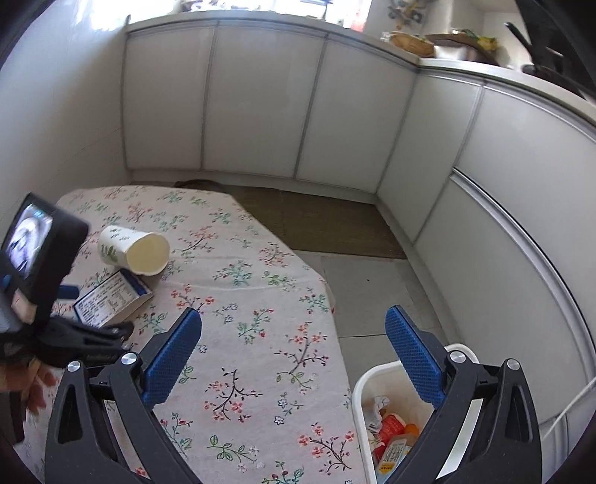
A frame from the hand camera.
<question>How distant is the surface at <329, 95> from the surface at <349, 191>? [inches] Format: JSON</question>
<answer>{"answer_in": 18.0}</answer>
<question>How distant is the surface at <263, 119> from the surface at <334, 226>? [inches] Format: JSON</question>
<answer>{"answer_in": 19.8}</answer>
<question>How distant is the surface at <466, 245> from the surface at <146, 91>? [inches] Format: JSON</question>
<answer>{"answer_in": 48.4}</answer>
<question>Looking at this photo, is the surface at <349, 191> farther from the camera than the surface at <146, 91>? Format: JSON</question>
<answer>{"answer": true}</answer>
<question>nearer the camera? the surface at <162, 351> or the surface at <466, 245>
Format: JSON</question>
<answer>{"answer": "surface at <162, 351>"}</answer>
<question>Along the viewing direction, how far away is the surface at <263, 119>? [inches] Format: JSON</question>
<answer>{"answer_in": 30.7}</answer>
